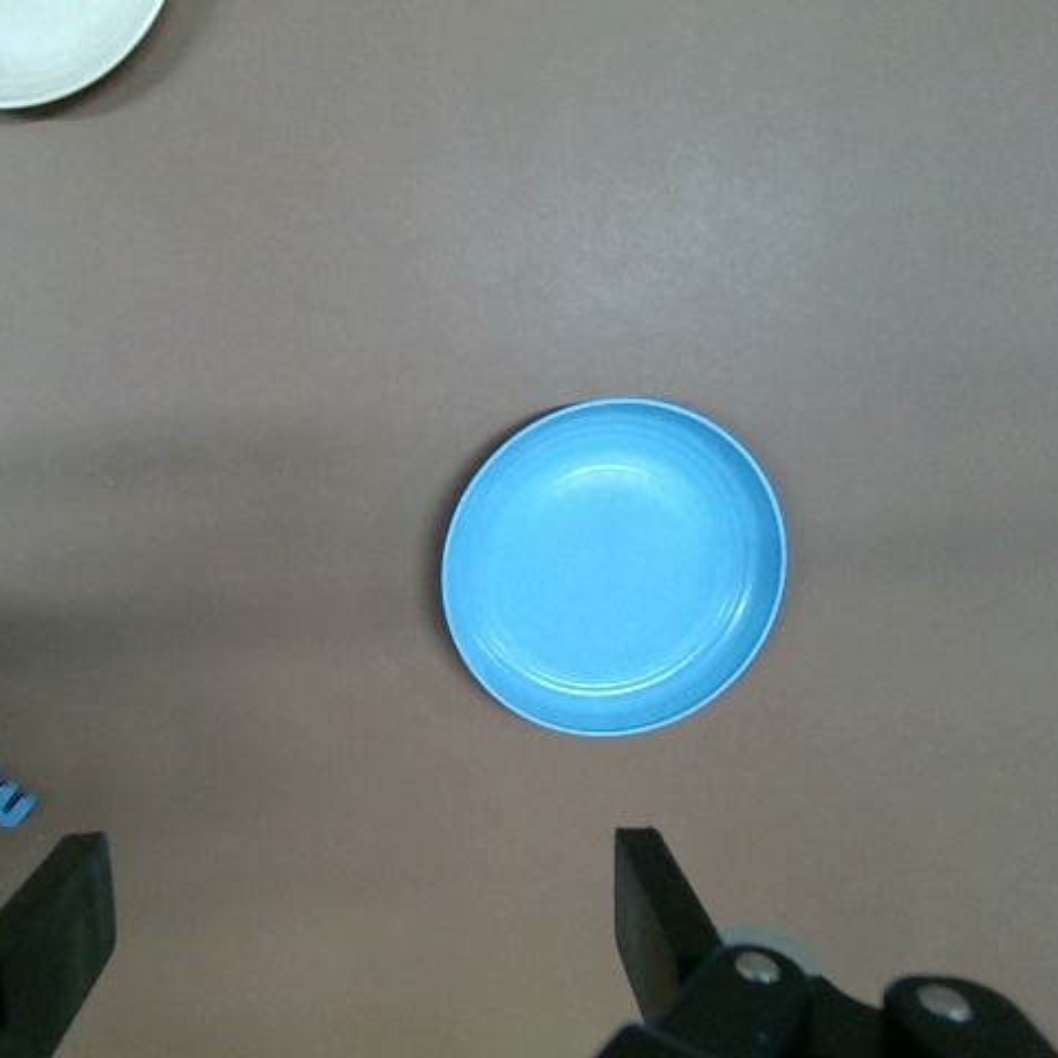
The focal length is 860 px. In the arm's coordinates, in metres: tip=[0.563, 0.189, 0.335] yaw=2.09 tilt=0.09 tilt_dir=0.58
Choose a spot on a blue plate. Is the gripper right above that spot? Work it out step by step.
Blue plate: at (616, 567)
Going straight down, the gripper lands at: (392, 514)
Gap right in the picture ~ 0.131 m
Gap up in the picture ~ -0.033 m
Picture right, in the arm's axes = (cos(yaw), sin(yaw)) = (cos(2.09), sin(2.09)) = (-0.496, 0.868)
Picture up, in the arm's axes = (-sin(yaw), cos(yaw)) = (-0.868, -0.496)
Move = gap right * picture right + gap up * picture up = 0.131 * (-0.496, 0.868) + (-0.033) * (-0.868, -0.496) = (-0.036, 0.130) m
New position = tip + move = (0.563, 0.189) + (-0.036, 0.130) = (0.527, 0.319) m
Length of the move = sqrt((-0.036)**2 + 0.130**2) = 0.135 m
Lined up (within 0.02 m)? 0.135 >= 0.02, so no
